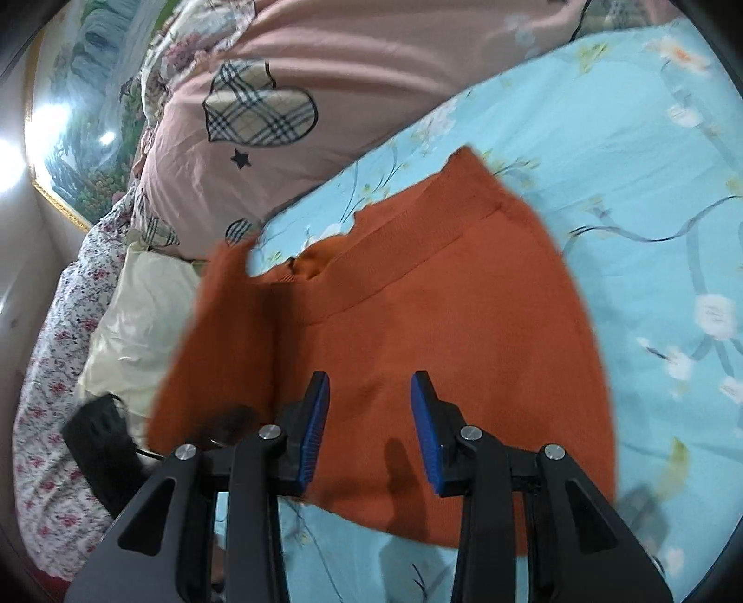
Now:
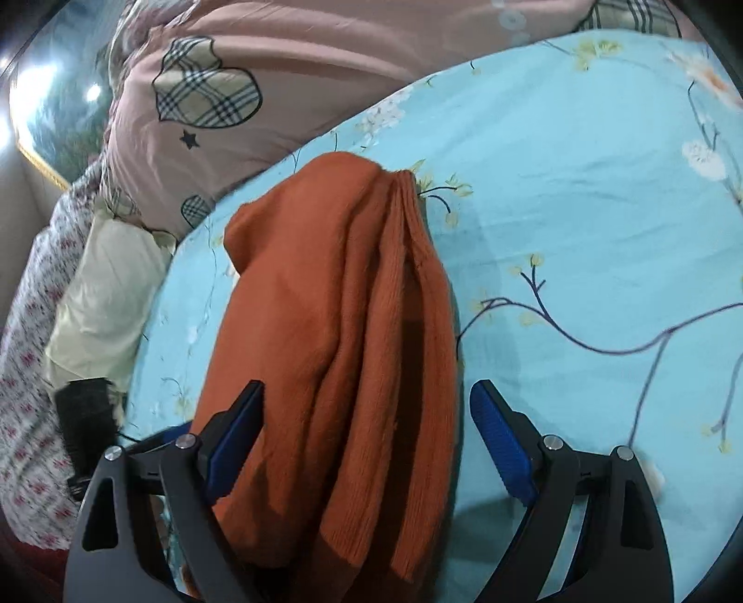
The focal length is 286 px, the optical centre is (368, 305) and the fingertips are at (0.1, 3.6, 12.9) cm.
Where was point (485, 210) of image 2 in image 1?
[550, 175]
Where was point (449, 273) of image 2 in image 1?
[540, 220]
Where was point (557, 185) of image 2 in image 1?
[595, 150]
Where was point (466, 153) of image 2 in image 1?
[522, 141]
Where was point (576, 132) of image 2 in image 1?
[595, 115]
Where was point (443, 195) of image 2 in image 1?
[514, 172]
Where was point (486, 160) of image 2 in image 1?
[539, 143]
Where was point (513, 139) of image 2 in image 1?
[553, 128]
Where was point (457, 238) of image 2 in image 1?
[536, 196]
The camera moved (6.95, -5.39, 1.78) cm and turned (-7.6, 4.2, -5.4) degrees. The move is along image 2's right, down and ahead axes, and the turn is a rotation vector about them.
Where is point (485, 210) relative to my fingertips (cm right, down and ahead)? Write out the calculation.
Same point in image 1: (550, 175)
Lens distortion: too large to triangulate
Depth ≈ 14.7 cm
Right of the camera ≈ 6.7 cm
Down from the camera ≈ -5.4 cm
From the fingertips = (right, down, depth) − fingertips = (6.7, -5.4, 14.7) − (0.1, 3.6, 12.9) = (6.6, -9.0, 1.8) cm
Is that point where the fingertips would close? no
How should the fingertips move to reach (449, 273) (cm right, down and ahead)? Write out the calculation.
Same point in image 1: (540, 220)
Lens distortion: too large to triangulate
Depth ≈ 15.0 cm
Right of the camera ≈ 4.4 cm
Down from the camera ≈ -1.7 cm
From the fingertips = (right, down, depth) − fingertips = (4.4, -1.7, 15.0) − (0.1, 3.6, 12.9) = (4.3, -5.3, 2.1) cm
Is that point where the fingertips would close? no
